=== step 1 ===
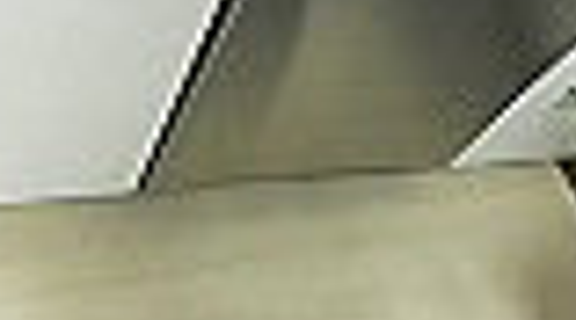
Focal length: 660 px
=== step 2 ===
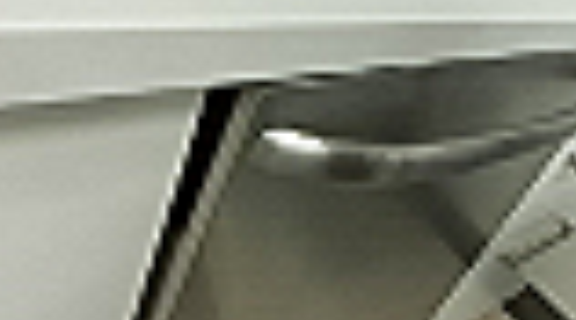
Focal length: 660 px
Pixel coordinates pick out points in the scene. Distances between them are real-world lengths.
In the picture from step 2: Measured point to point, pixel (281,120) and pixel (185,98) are 2.4 in apart.
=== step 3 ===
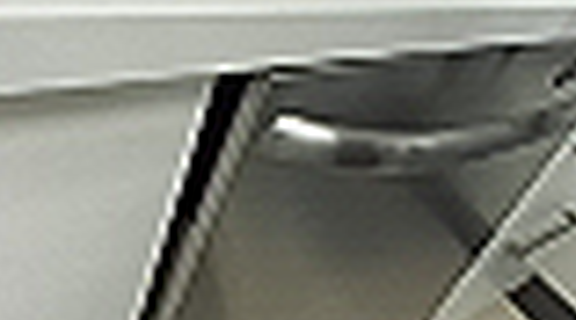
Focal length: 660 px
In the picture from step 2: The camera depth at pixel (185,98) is 16.0 in.
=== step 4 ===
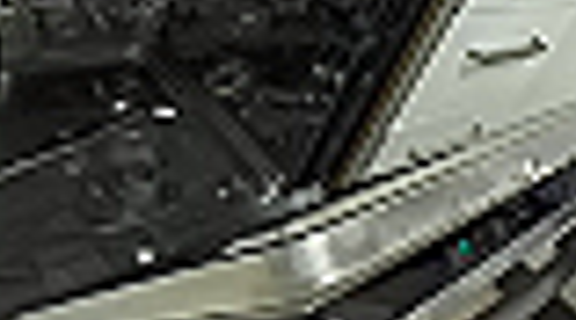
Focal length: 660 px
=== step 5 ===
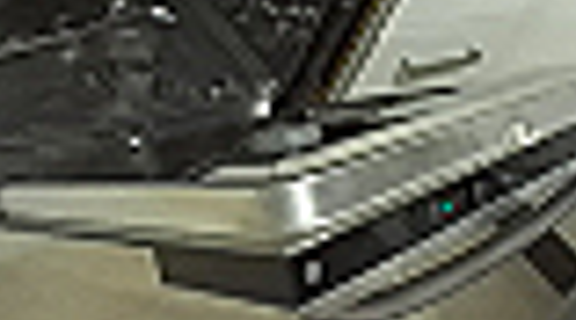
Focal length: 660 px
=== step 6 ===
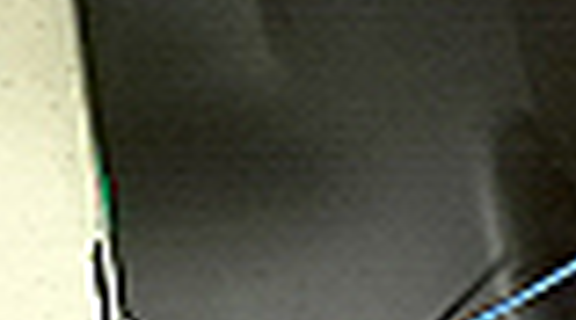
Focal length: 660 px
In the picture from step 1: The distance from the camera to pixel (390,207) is 52.2 in.
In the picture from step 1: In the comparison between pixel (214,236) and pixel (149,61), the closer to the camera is pixel (149,61).
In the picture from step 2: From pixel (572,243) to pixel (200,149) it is 45.3 in.
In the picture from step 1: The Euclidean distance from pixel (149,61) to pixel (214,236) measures 16.9 in.
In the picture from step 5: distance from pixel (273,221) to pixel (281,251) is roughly 0.7 in
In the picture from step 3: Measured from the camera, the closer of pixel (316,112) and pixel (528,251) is pixel (316,112).
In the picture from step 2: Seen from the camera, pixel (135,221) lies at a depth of 18.0 in.
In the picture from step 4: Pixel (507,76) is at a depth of 48.1 in.
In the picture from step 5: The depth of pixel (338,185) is 16.9 in.
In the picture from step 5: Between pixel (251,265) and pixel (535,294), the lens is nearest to pixel (251,265).
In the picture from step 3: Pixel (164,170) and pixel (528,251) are 35.9 in apart.
